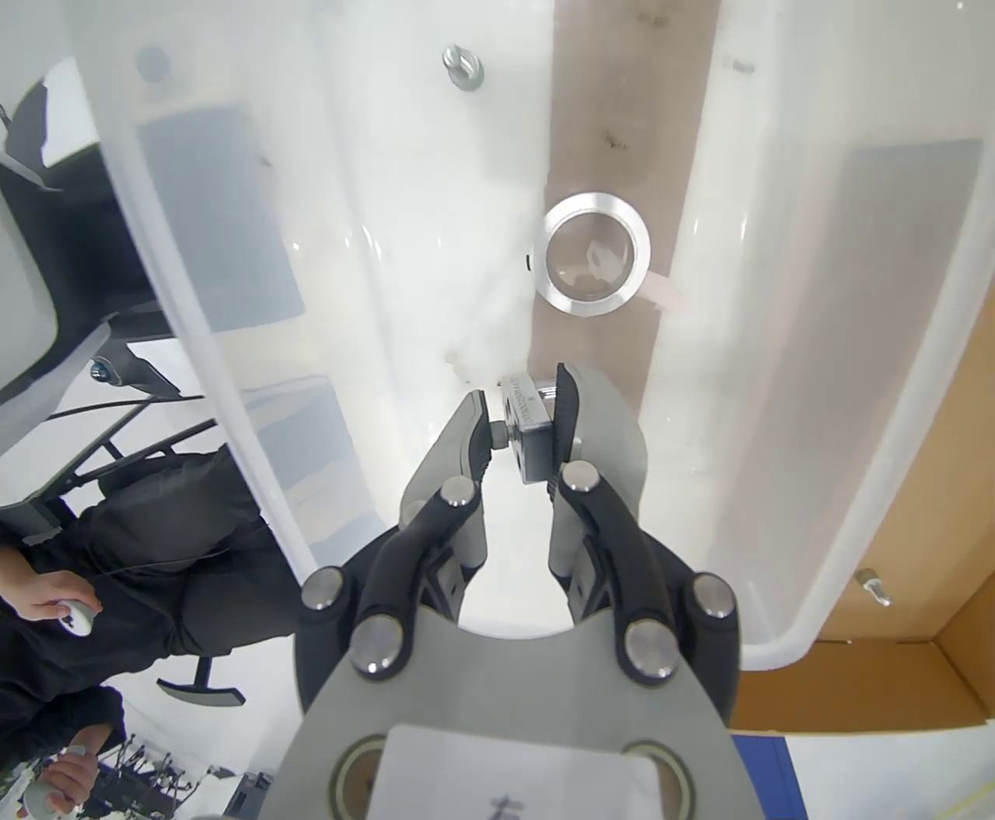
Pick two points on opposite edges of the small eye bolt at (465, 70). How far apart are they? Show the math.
Physical span ≈ 1.8 cm
Endpoints: (454, 44), (474, 90)
Span in pixels = sqrt((474 - 454)^2 + (90 - 44)^2) = 50 px
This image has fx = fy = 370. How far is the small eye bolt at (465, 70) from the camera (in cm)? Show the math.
Depth = focal length * physical span / span in pixels = 370 * 1.8 / 50 = 13.3 cm
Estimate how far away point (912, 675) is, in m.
0.24
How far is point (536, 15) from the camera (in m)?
0.13
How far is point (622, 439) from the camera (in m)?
0.10
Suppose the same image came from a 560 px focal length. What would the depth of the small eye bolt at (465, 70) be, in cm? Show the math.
Depth = focal length * physical span / span in pixels = 560 * 1.8 / 50 = 20.2 cm
